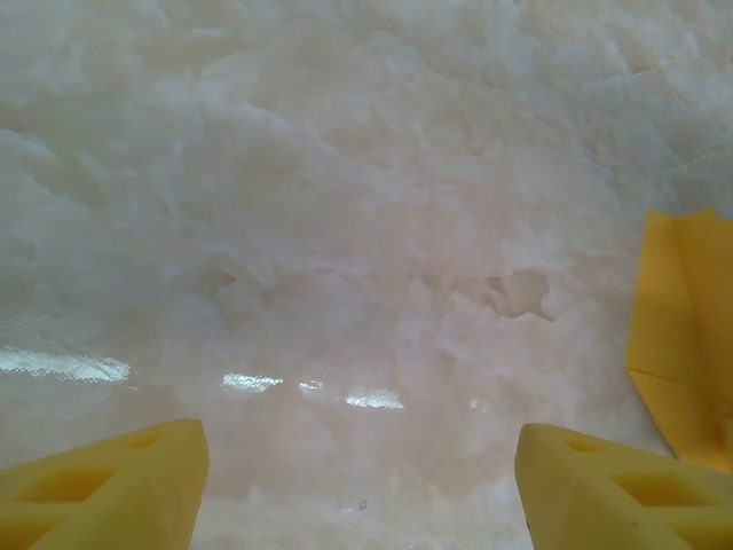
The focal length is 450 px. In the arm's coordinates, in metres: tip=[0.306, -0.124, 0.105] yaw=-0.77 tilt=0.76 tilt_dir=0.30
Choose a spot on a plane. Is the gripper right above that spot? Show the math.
Plane: at (687, 331)
Spot straight below the gripper: (264, 406)
Offset right in the picture ≈ 0.246 m
Offset up in the picture ≈ 0.037 m
Picture right, in the arm's axes = (cos(yaw), sin(yaw)) = (cos(-0.77), sin(-0.77)) = (0.718, -0.696)
Picture up, in the arm's axes = (-sin(yaw), cos(yaw)) = (0.696, 0.718)
Move = offset right × picture right + offset up × picture up = 0.246 × (0.718, -0.696) + 0.037 × (0.696, 0.718) = (0.202, -0.145) m
Goal = tip + move = (0.306, -0.124) + (0.202, -0.145) = (0.508, -0.269) m
Length of the move = √(0.202² + (-0.145)²) = 0.249 m
Lined up (within 0.02 m)? 0.249 ≥ 0.02, so no
